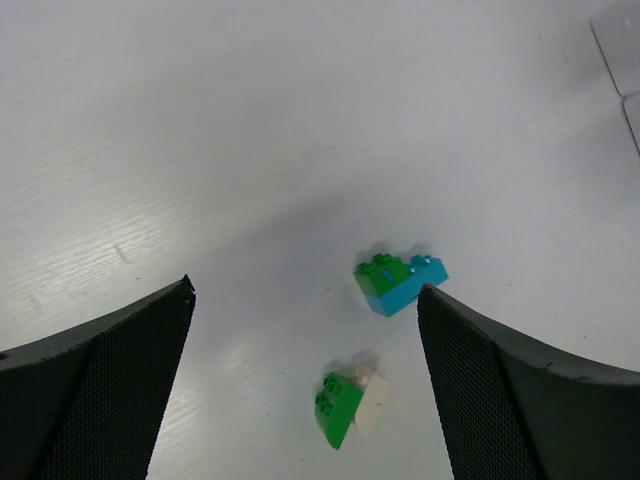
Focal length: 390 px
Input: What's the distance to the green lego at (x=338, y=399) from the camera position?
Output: around 29.9 centimeters
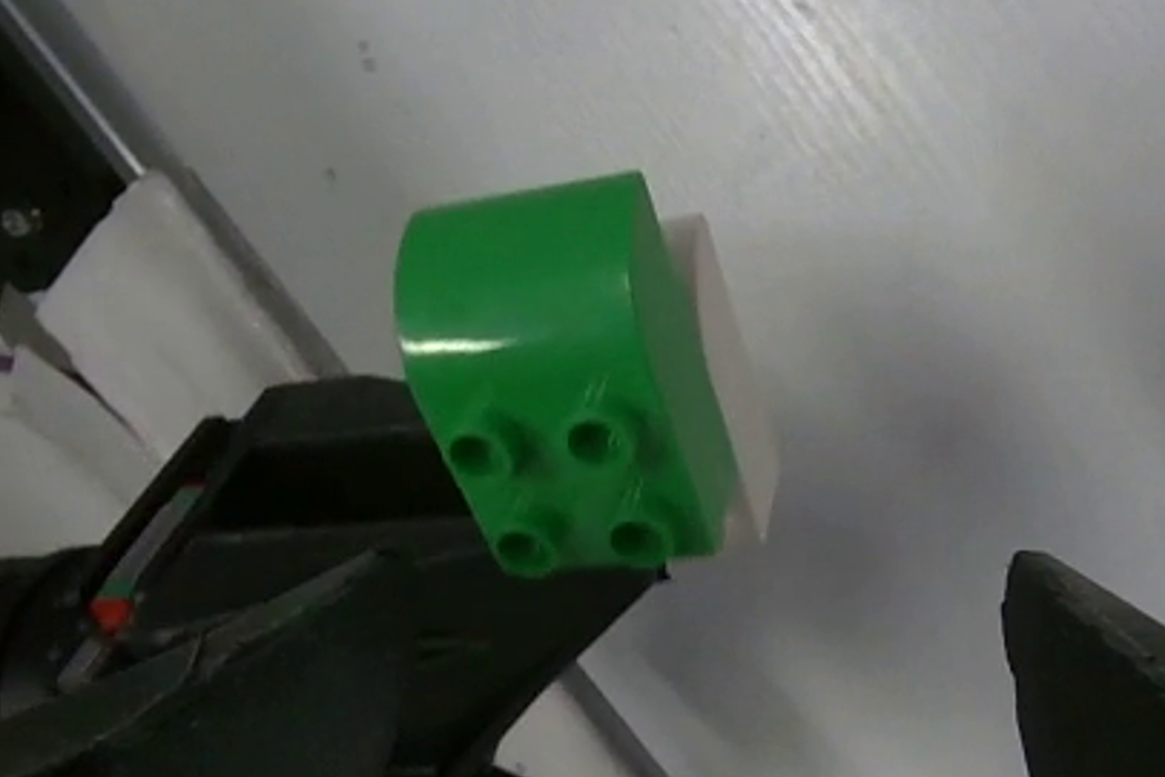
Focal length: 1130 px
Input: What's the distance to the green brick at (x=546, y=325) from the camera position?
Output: around 13.3 centimeters
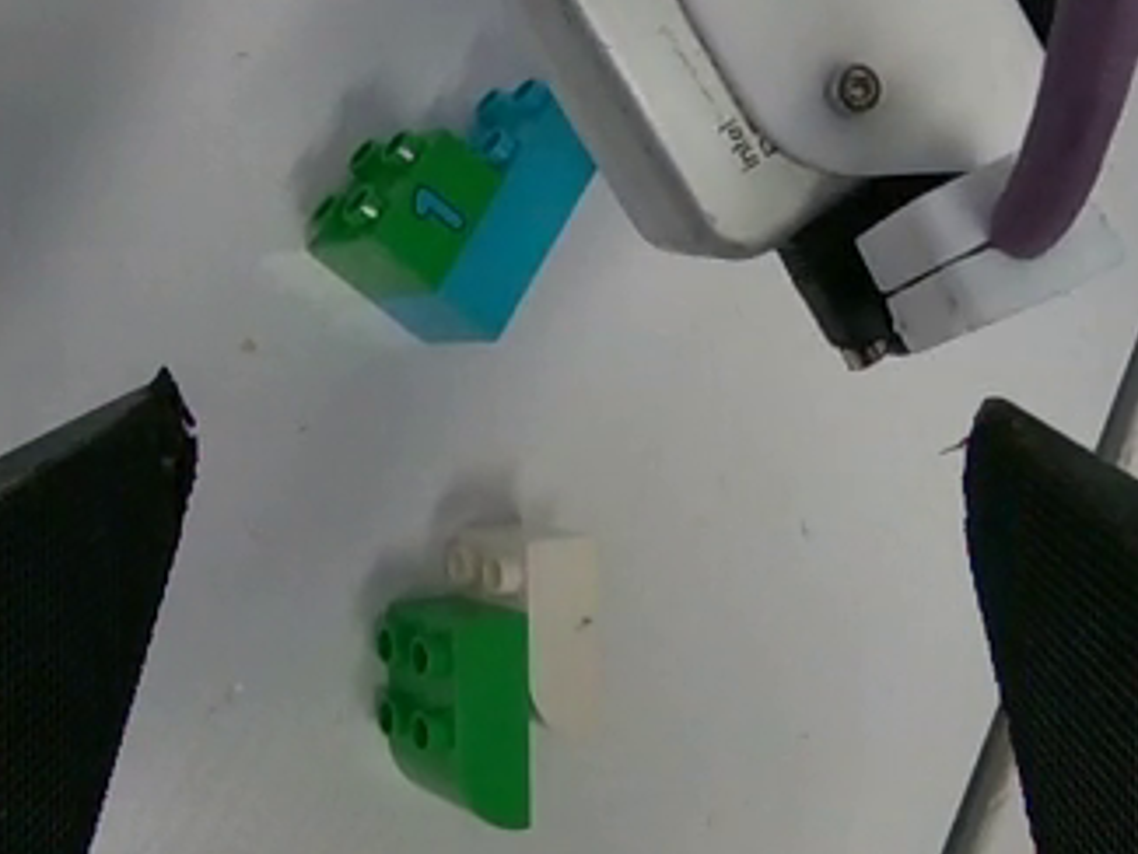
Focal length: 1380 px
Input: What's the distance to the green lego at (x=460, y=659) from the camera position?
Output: around 29.6 centimeters
